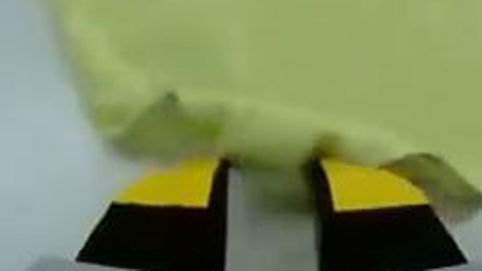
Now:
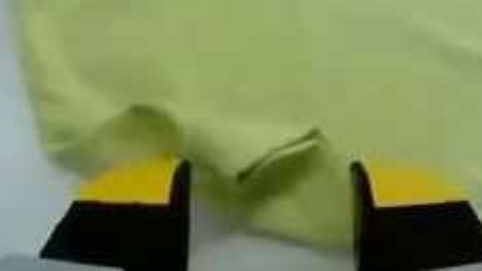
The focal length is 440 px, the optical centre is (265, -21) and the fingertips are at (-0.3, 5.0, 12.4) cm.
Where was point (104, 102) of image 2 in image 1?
[152, 83]
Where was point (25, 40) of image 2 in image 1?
[67, 35]
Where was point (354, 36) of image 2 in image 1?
out of view
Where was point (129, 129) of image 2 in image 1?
[176, 110]
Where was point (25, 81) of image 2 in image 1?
[71, 74]
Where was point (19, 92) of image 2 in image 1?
[66, 85]
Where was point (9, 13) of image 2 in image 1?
[47, 14]
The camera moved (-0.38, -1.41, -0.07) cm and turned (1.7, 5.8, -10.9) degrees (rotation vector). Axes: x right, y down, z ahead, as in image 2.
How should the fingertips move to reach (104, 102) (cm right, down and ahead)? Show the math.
In image 1: (152, 83)
Lens distortion: too large to triangulate
Depth by eye ≈ 15.3 cm
Right of the camera ≈ -6.1 cm
Down from the camera ≈ 4.6 cm
From the fingertips = (right, down, depth) - fingertips = (-6.1, 4.6, 15.3) - (-0.3, 5.0, 12.4) = (-5.8, -0.4, 2.9) cm
Would closing now pinch that exact spot? no
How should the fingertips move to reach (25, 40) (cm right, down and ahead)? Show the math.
In image 1: (67, 35)
Lens distortion: too large to triangulate
Depth by eye ≈ 15.7 cm
Right of the camera ≈ -9.7 cm
Down from the camera ≈ 2.5 cm
From the fingertips = (right, down, depth) - fingertips = (-9.7, 2.5, 15.7) - (-0.3, 5.0, 12.4) = (-9.4, -2.5, 3.3) cm
Would closing now pinch that exact spot? no
